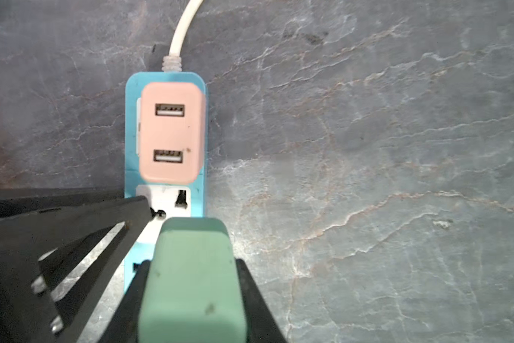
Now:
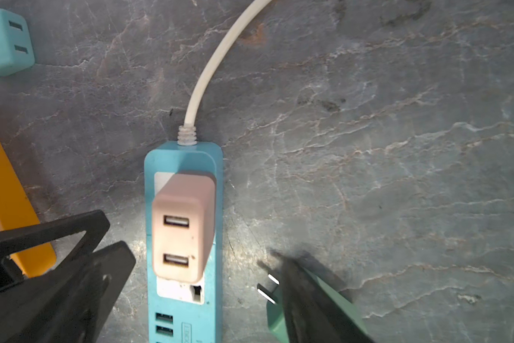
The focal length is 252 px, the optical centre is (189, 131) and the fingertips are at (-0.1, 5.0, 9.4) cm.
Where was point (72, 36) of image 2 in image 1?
out of view
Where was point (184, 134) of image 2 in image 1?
[169, 63]
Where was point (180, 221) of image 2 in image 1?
[174, 111]
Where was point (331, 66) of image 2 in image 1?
[314, 0]
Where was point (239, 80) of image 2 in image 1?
[225, 14]
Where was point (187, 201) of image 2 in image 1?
[183, 87]
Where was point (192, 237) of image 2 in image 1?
[188, 126]
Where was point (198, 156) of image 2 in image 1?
[187, 77]
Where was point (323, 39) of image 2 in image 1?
out of view
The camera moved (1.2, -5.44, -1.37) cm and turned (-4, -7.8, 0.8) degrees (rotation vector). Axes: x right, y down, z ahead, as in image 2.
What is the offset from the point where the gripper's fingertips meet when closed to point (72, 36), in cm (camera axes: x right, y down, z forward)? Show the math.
Same point in image 1: out of view, so can't triangulate
Depth ≈ 20.6 cm
Right of the camera ≈ -9.6 cm
Down from the camera ≈ -7.3 cm
Offset = (right, down, depth) - fingertips = (-9.6, -7.3, 20.6) - (-0.1, 5.0, 9.4) = (-9.5, -12.3, 11.2) cm
Between the fingers? no
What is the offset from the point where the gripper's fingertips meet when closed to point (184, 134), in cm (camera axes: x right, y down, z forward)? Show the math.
Same point in image 1: (169, 63)
Lens distortion: small
With the camera's turn undone = (169, 63) rotated by (4, 7.8, -0.8) degrees = (202, 44)
Shift in y = 44 - 134 = -90 px
Pixels from centre = 44 - 131 = -87 px
Depth = (focal length × move down - pixels from centre × move ahead) / shift = (252 × (-5.44) - (-87) × (-1.37)) / (-90) = (-1370.88 - 119.19) / (-90) = -1490.07 / (-90) = 16.6 cm
Right of the camera = (x - centre x) × depth / focal length = (184 - 189) × 16.6 / 252 = -0.3 cm
Down from the camera = (y - centre y) × depth / focal length = (134 - 131) × 16.6 / 252 = 0.2 cm
Offset = (right, down, depth) - fingertips = (-0.3, 0.2, 16.6) - (-0.1, 5.0, 9.4) = (-0.2, -4.8, 7.2) cm
Between the fingers? no
